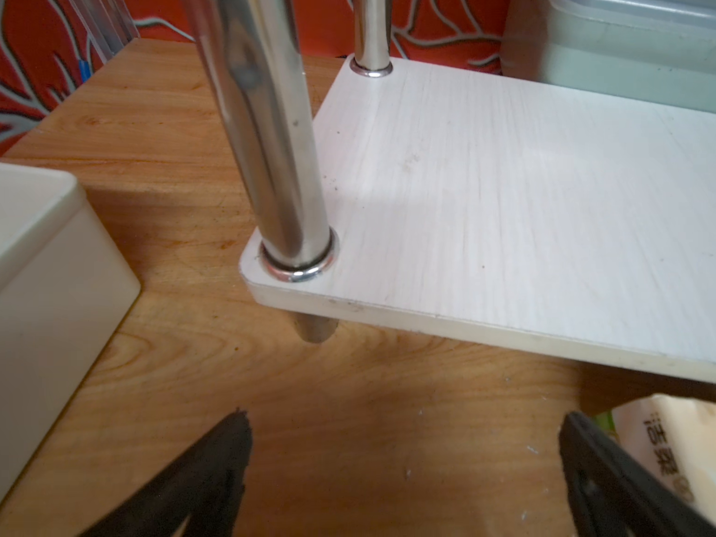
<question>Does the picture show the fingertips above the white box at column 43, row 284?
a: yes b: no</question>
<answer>b</answer>
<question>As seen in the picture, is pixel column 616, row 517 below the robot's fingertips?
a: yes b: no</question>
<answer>a</answer>
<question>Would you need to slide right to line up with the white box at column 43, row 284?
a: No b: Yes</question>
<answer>a</answer>
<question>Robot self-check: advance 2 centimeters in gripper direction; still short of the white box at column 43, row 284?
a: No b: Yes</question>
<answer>b</answer>
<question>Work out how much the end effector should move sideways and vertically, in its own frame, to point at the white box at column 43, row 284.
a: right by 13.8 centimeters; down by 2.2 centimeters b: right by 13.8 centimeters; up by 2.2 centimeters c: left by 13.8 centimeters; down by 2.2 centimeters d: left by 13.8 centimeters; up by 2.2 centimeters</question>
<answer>d</answer>
